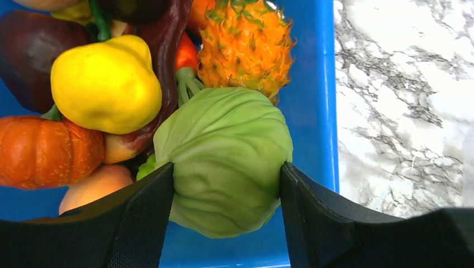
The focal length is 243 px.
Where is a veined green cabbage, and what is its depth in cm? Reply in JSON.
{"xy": [224, 140], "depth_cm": 12.6}
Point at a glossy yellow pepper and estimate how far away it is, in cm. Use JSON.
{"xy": [103, 84], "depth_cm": 16.2}
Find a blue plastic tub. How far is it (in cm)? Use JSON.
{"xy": [319, 84], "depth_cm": 22.4}
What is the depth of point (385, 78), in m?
0.369
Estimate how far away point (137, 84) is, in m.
0.175
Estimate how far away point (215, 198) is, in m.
0.126
